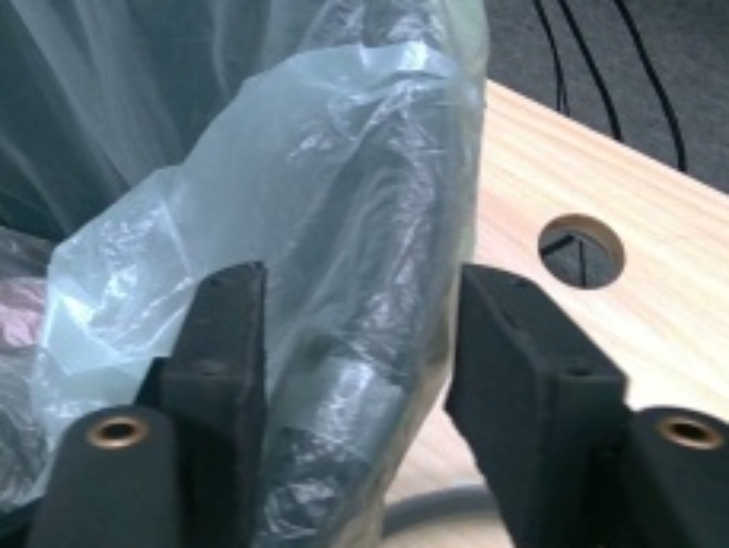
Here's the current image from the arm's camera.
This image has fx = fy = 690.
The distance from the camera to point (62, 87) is 23 centimeters.
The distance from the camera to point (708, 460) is 7 centimeters.
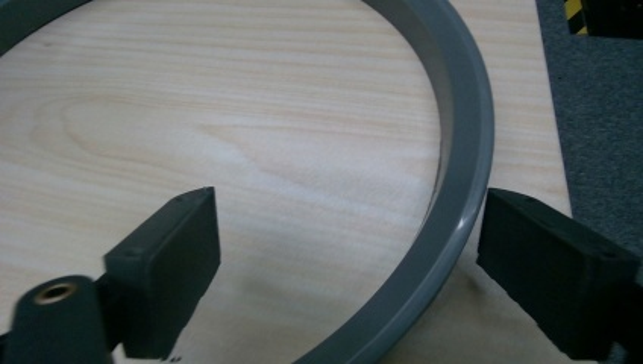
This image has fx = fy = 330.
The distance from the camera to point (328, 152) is 13 centimeters.
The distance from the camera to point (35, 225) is 12 centimeters.
